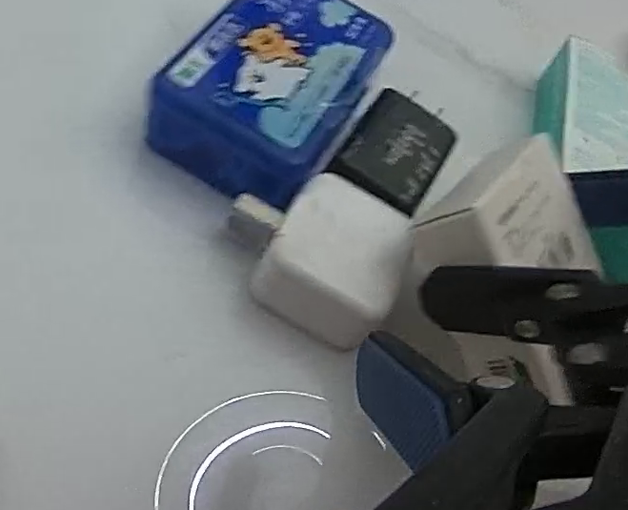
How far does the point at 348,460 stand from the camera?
211mm

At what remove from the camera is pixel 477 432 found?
0.301 ft

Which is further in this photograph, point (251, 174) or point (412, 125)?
point (412, 125)

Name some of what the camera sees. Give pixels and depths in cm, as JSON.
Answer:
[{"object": "black plug adapter", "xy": [397, 145], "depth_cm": 25.0}, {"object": "white charger cube", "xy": [331, 269], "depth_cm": 20.7}, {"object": "blue cartoon tin", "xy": [269, 83], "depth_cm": 23.0}]

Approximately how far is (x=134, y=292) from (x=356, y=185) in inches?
3.23

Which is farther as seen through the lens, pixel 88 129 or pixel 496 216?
pixel 88 129

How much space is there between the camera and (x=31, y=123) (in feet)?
0.760

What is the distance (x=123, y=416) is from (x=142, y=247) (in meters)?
0.056

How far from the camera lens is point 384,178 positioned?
24.0cm

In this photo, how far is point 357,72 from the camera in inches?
9.64

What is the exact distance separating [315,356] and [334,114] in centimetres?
7.9

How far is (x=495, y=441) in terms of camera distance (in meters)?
0.089

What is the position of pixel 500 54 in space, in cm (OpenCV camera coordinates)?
(9.4, -9.4, 33.1)

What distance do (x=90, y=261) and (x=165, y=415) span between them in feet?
0.178

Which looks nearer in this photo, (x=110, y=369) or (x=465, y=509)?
(x=465, y=509)

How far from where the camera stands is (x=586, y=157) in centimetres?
26.5

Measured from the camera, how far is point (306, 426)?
0.695 feet

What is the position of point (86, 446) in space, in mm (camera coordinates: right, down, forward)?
(-62, 55, 188)
